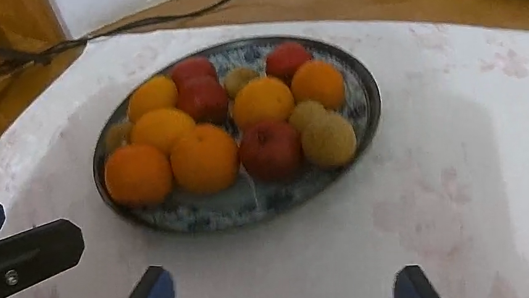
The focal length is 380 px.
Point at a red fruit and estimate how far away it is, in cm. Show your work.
Position in the image: (270, 145)
Edges: (239, 151), (302, 151)
Size in pixels = 302 - 239 = 63 px
Physical size ≈ 2.9 cm
Distance from the camera = focal length × physical size / size in pixels = 380 × 2.9 / 63 = 17.5 cm
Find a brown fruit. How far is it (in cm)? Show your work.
Position in the image: (328, 140)
Edges: (304, 154), (353, 130)
Size in pixels = √((353 - 304)² + (154 - 130)²) = 55 px
Physical size ≈ 2.5 cm
Distance from the camera = focal length × physical size / size in pixels = 380 × 2.5 / 55 = 17.3 cm
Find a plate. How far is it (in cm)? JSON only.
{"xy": [252, 201], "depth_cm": 18.6}
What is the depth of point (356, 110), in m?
0.209
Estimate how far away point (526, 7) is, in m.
0.307
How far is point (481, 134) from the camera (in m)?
0.196
